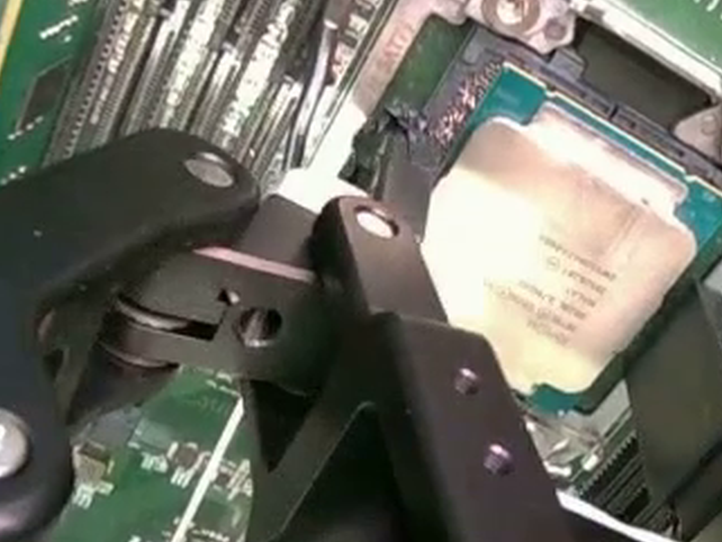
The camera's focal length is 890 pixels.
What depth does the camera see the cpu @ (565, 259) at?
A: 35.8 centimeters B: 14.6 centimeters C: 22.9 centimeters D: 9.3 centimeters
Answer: B
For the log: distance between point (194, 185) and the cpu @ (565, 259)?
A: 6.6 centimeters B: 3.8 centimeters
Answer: A
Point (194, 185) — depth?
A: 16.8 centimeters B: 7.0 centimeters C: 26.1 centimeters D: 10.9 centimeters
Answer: D
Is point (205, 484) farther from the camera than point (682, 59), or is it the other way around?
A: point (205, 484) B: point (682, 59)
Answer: A
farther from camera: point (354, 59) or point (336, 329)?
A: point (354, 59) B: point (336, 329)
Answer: A
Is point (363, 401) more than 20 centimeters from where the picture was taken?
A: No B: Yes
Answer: A
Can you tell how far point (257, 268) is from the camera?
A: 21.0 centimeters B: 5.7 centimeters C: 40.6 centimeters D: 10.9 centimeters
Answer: D
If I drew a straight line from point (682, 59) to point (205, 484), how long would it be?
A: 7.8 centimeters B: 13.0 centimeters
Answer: B
